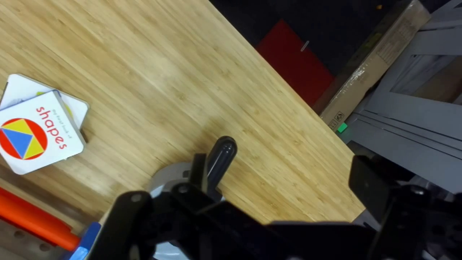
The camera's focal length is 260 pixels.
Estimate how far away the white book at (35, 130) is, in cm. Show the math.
Real size: about 9.1 cm
Edge pixels: (24, 100), (48, 164)
Size in pixels = sqrt((48 - 24)^2 + (164 - 100)^2) = 68 px
Depth = focal length * real size / size in pixels = 260 * 9.1 / 68 = 34.8 cm
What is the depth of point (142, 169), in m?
0.425
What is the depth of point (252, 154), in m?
0.454
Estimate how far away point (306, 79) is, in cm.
147.5
